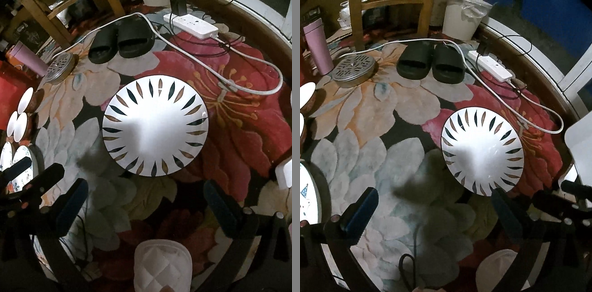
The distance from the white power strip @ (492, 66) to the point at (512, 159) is 0.352m.
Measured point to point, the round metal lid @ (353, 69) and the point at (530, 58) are 0.690m apart.
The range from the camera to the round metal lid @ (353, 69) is 0.278m.
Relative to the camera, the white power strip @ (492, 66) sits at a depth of 0.433m.
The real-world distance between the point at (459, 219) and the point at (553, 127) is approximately 0.505m.
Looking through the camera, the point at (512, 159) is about 0.299m away.
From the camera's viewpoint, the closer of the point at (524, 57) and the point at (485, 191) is the point at (485, 191).
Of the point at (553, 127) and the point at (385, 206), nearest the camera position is the point at (385, 206).
